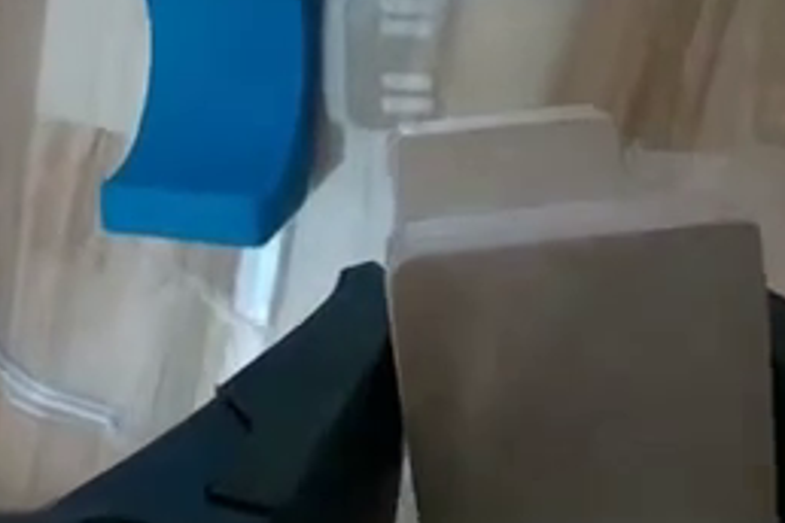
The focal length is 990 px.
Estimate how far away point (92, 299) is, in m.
0.22
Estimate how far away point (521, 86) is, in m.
0.19
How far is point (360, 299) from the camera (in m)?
0.10
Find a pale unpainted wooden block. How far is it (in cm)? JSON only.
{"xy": [579, 326], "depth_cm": 7.8}
